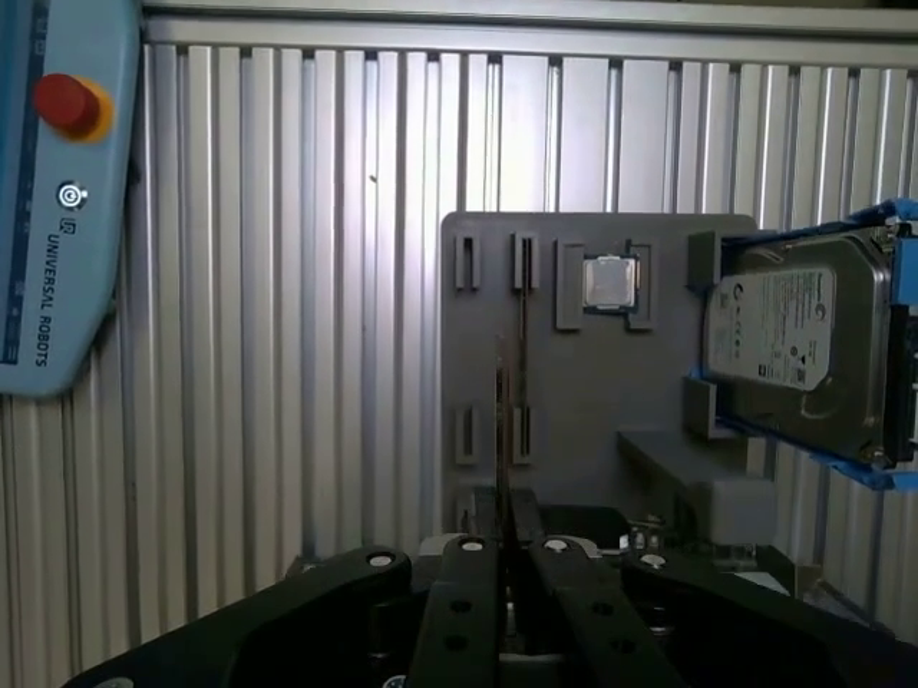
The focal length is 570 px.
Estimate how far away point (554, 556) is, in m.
0.114
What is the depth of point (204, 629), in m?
0.088
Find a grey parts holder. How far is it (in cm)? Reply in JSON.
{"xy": [574, 403], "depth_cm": 37.2}
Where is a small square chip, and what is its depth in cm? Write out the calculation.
Location: (610, 281)
Endpoints: (583, 283), (639, 283)
Size in the image = 639 - 583 = 56 px
True size ≈ 3.5 cm
Distance from the camera = focal length · true size / size in the image = 570 · 3.5 / 56 = 35.6 cm
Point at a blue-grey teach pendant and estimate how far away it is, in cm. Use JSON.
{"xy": [58, 188], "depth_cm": 32.8}
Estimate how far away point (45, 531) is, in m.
0.380
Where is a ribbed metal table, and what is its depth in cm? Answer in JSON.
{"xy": [289, 360], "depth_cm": 37.3}
